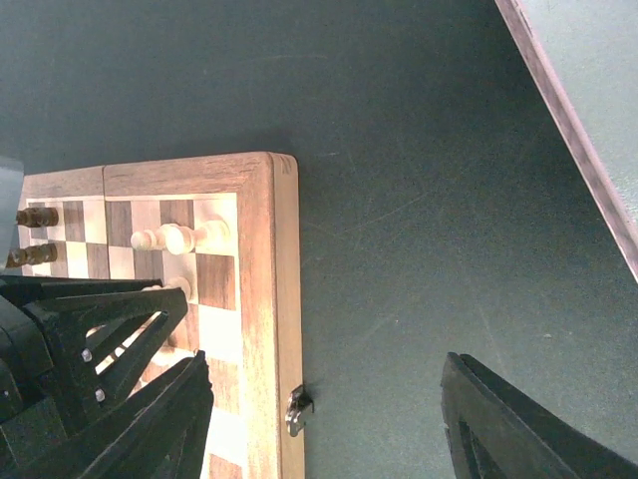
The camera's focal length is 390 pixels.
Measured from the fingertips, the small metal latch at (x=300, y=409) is one hundred thirty-two millimetres away.
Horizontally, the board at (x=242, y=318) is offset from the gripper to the left.
